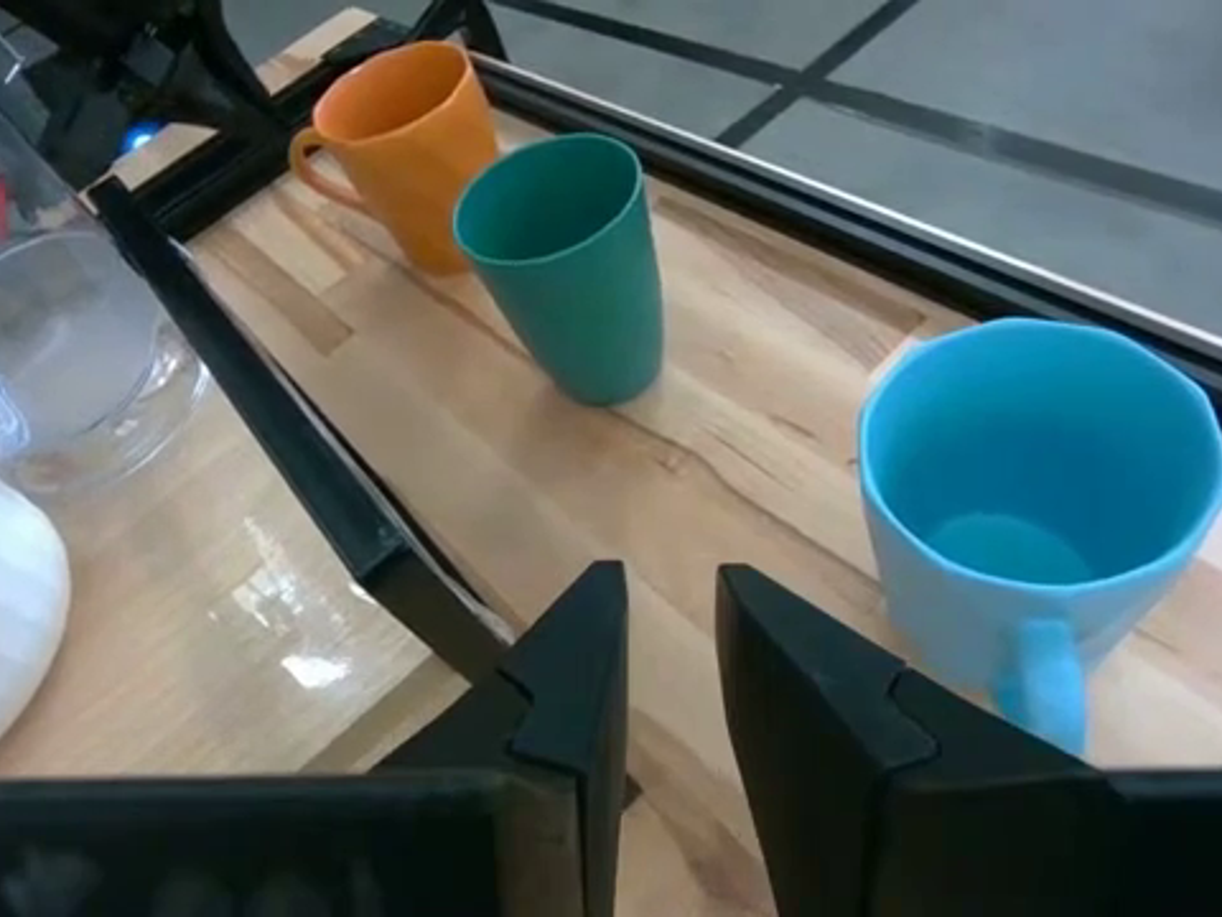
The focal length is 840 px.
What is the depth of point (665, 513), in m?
0.347
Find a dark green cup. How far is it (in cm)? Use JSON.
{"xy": [551, 220], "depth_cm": 36.8}
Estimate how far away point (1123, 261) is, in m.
1.402
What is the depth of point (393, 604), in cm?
15.2
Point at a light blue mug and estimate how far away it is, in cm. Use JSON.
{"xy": [1042, 449], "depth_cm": 26.2}
